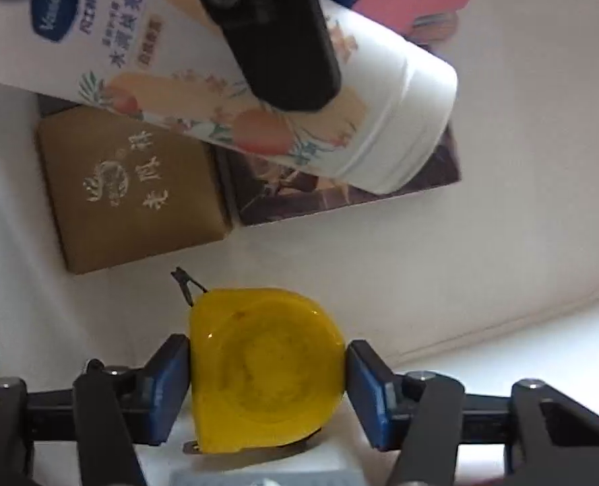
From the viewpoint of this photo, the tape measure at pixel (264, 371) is 12.4 cm away.
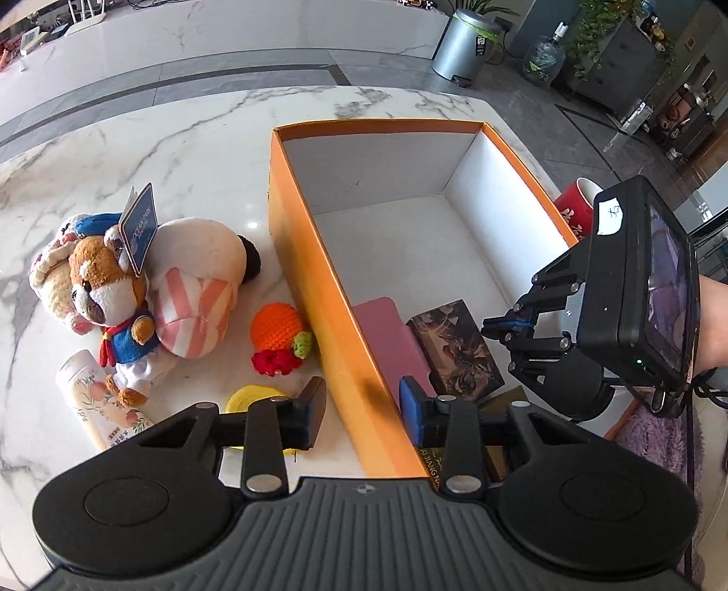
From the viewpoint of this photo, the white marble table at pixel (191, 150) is 32.4 cm away.
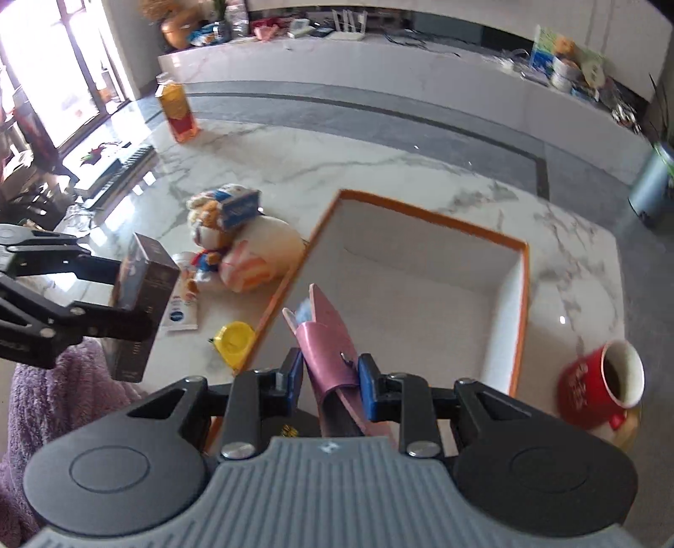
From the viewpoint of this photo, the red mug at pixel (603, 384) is 22.7 cm away.
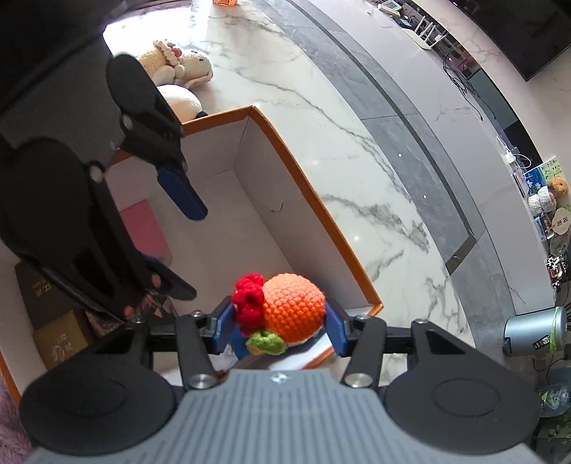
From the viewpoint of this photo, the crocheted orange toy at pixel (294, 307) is 11.8 cm away.
